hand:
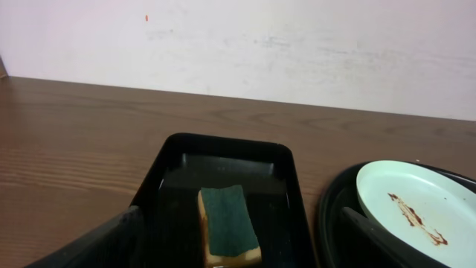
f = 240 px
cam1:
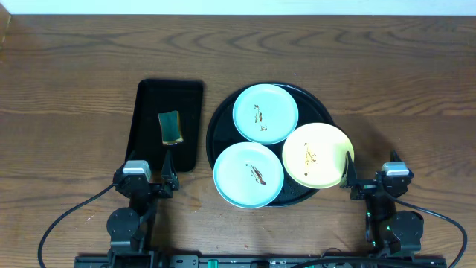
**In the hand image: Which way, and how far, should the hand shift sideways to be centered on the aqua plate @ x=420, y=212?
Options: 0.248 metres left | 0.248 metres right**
0.248 metres right

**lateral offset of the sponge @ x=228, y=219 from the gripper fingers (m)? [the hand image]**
0.012 metres left

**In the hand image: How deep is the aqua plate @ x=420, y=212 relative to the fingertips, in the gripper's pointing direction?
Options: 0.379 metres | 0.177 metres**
0.177 metres

